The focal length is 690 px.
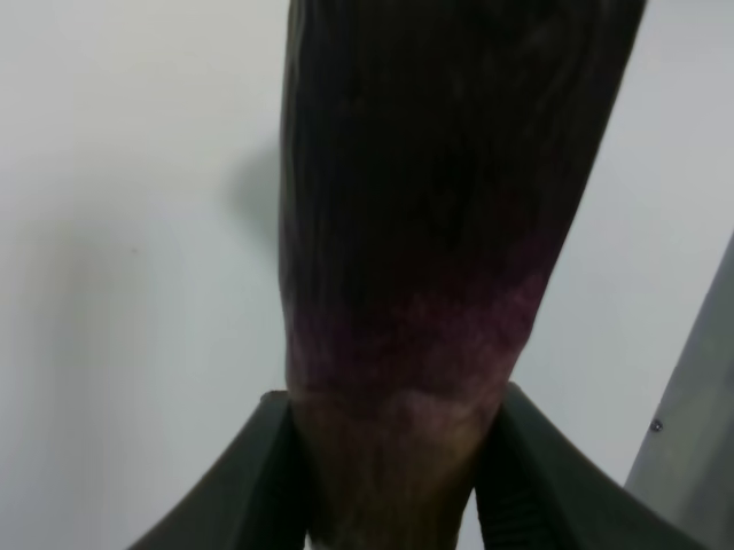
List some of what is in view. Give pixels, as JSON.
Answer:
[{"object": "eggplant", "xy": [436, 230]}]

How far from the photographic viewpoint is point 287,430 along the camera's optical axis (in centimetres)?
10.7

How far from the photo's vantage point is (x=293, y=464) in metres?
0.110

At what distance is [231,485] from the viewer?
8.7 cm

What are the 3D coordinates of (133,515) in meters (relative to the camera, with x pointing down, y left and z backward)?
(0.110, 0.107, -0.325)

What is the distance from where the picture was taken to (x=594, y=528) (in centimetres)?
7.7

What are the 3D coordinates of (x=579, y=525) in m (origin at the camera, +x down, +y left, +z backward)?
(0.028, -0.024, -0.078)

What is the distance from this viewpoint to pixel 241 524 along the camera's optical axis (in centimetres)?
8.1

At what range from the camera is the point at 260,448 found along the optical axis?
0.096 metres

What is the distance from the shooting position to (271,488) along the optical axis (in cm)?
9.6

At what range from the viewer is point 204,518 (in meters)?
0.081
